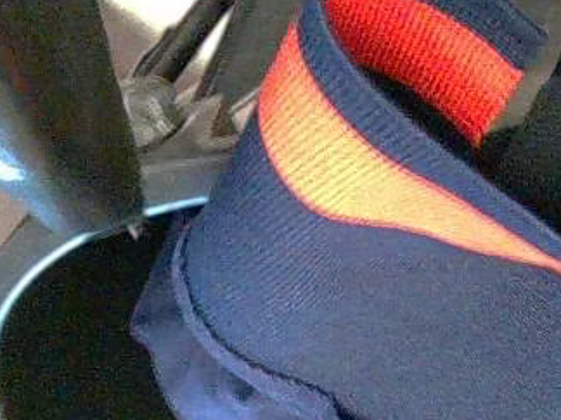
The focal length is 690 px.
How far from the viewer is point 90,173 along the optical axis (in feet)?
0.28

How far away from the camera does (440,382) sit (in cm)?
12.0

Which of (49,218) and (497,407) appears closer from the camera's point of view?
(49,218)

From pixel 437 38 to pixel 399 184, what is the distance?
2.0 cm

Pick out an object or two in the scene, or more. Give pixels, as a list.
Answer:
- raised collar band (482, 237)

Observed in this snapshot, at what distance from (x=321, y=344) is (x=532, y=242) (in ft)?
0.15

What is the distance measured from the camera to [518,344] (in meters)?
0.11

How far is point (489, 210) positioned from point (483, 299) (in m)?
0.02

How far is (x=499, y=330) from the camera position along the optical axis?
107 millimetres

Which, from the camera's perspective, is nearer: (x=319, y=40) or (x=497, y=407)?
(x=319, y=40)

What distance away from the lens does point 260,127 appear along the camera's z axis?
10.3 centimetres

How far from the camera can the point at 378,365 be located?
12.2 centimetres

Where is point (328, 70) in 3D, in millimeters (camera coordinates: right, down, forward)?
(6, -17, 87)

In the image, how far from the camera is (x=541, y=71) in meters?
0.09

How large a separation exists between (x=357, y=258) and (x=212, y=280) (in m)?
0.03

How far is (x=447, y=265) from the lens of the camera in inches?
3.96

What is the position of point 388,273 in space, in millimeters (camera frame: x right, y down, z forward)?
(17, 10, 105)
